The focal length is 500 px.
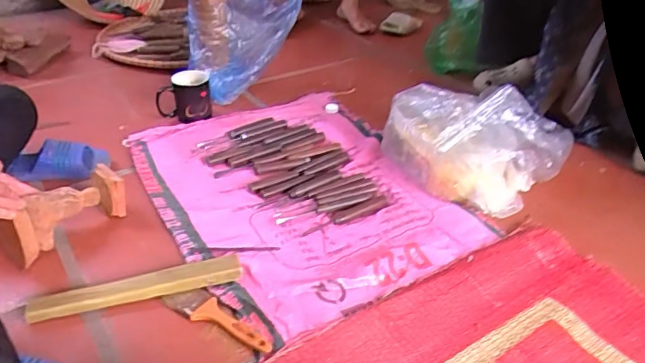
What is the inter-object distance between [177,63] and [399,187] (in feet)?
2.206

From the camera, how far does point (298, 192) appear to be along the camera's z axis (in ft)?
2.949

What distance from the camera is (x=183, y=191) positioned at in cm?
89.4

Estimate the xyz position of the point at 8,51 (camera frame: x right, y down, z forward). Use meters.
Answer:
(-0.737, -0.305, 1.183)

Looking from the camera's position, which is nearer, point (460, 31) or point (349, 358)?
point (349, 358)

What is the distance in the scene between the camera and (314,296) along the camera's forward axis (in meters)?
0.705

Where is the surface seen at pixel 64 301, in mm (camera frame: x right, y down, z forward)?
(-345, 161, 673)

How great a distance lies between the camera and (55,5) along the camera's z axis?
55.72 inches

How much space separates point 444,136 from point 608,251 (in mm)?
310

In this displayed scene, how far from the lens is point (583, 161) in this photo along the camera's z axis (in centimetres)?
99.7

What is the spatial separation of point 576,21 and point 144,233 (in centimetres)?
86.1

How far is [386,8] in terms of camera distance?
5.568ft

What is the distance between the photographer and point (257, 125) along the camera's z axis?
1070 millimetres

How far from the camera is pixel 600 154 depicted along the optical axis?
3.358ft

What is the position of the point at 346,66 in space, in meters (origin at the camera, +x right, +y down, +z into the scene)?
(0.062, -0.302, 1.317)

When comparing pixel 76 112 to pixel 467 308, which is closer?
pixel 467 308

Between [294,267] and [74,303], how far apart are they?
302mm

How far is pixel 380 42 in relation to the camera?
1.472 m

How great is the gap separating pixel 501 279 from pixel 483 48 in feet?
2.027

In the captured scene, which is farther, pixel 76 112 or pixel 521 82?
pixel 521 82

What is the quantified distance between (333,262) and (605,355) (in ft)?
1.233

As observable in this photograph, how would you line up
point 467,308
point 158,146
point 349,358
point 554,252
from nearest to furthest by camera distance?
point 349,358 → point 467,308 → point 554,252 → point 158,146

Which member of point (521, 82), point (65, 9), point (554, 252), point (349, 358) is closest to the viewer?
point (349, 358)
